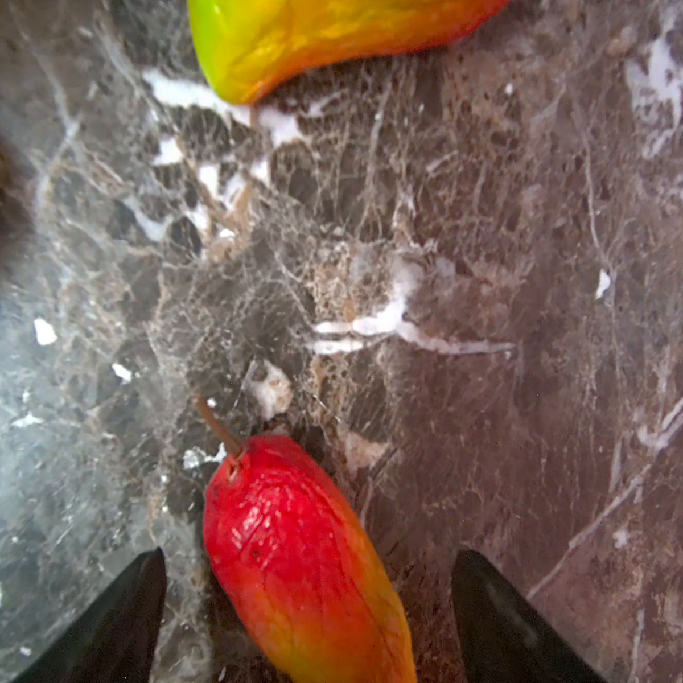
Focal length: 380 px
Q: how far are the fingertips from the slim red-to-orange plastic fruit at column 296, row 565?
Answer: 0.006 m
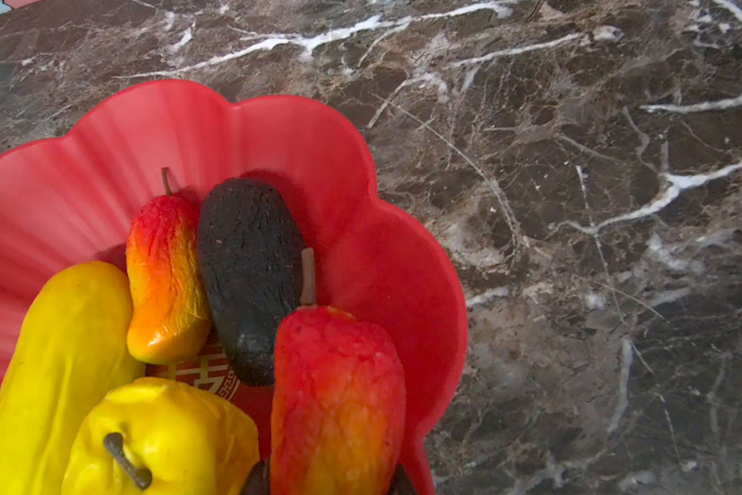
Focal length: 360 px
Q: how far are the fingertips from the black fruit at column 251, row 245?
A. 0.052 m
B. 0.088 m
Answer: B
